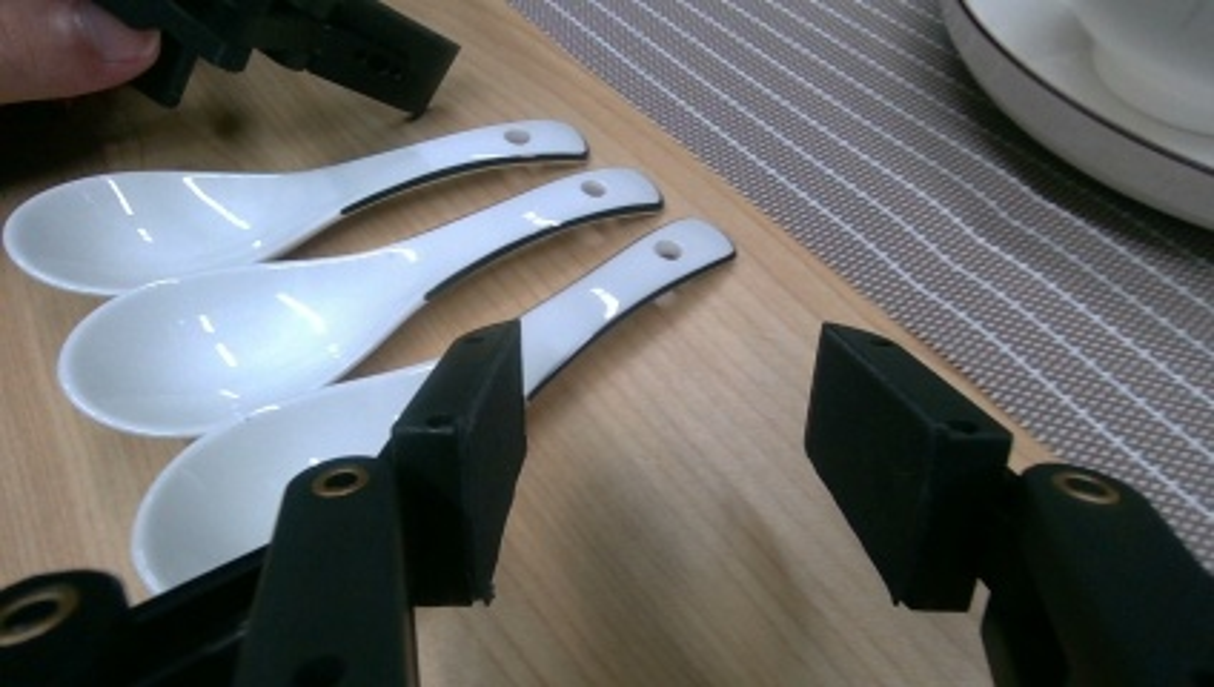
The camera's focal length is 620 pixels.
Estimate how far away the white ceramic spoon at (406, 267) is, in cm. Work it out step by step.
Actual span ≈ 13.4 cm
Edges: (73, 398), (643, 175)
Span in the image = √((643 - 73)² + (398 - 175)²) = 612 px
Distance = focal length · actual span / span in the image = 620 · 13.4 / 612 = 13.6 cm
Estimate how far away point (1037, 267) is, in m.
0.157
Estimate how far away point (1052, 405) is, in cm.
13.6
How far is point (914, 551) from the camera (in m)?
0.072
